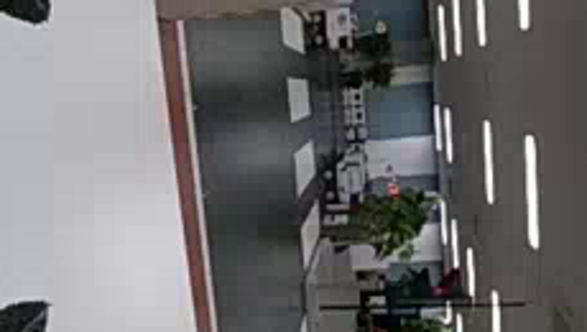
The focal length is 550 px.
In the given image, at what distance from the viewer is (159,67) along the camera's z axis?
59.5cm

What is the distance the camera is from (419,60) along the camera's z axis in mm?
9013

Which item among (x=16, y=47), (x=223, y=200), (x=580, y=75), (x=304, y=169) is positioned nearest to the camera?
(x=16, y=47)

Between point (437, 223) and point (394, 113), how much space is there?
1884mm

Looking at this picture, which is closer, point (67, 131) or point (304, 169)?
point (67, 131)

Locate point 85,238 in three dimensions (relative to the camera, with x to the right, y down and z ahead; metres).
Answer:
(-0.169, 0.059, 0.441)

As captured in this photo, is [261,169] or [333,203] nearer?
[261,169]

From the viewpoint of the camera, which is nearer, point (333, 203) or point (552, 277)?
point (552, 277)

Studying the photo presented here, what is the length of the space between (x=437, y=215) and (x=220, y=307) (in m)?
6.014

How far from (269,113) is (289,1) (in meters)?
2.940

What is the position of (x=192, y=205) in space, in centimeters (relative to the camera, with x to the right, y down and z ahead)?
(-58.9, 22.9, 319.4)

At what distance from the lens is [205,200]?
3458mm

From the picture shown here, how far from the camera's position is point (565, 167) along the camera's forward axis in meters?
5.242

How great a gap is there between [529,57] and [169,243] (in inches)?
251.61

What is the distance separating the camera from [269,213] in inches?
204.41

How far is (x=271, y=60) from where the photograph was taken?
5.864 m

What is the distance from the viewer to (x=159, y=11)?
261.9cm

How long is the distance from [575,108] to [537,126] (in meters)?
1.246

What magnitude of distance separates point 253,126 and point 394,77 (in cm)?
481.7

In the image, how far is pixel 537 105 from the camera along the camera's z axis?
19.854ft

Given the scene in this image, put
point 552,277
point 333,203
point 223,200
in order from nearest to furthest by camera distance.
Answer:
point 223,200
point 552,277
point 333,203

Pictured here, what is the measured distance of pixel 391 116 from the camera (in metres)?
9.051

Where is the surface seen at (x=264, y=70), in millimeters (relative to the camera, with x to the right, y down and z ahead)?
(-296, -943, 5434)
